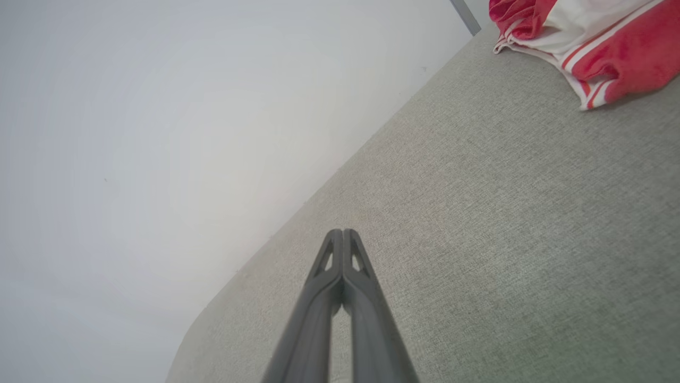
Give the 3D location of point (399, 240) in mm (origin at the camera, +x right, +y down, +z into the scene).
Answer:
(50, 41, 218)

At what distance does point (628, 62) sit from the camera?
13.8cm

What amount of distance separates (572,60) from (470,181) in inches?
3.98

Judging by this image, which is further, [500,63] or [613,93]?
[500,63]

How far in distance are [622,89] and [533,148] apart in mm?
53

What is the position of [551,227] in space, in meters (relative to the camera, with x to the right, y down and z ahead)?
(0.117, 0.020, 0.142)

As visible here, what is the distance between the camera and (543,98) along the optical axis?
189mm

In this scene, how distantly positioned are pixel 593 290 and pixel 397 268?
11.5 centimetres

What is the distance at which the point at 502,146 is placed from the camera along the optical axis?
193 mm

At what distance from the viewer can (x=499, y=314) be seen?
0.14m

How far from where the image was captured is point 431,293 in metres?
0.17

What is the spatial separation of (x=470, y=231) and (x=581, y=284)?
0.210 ft

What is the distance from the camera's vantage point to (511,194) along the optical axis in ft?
0.55

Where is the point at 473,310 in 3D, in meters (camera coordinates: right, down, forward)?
(0.078, 0.070, 0.151)

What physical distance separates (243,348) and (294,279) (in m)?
0.12

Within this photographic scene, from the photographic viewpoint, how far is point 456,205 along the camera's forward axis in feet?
0.64

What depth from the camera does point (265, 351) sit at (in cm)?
28.4

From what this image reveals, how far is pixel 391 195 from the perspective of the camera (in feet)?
0.85

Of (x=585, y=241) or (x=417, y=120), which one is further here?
(x=417, y=120)

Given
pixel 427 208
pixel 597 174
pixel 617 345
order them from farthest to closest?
1. pixel 427 208
2. pixel 597 174
3. pixel 617 345

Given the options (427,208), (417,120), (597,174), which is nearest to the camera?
(597,174)

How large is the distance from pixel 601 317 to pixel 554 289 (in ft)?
0.07
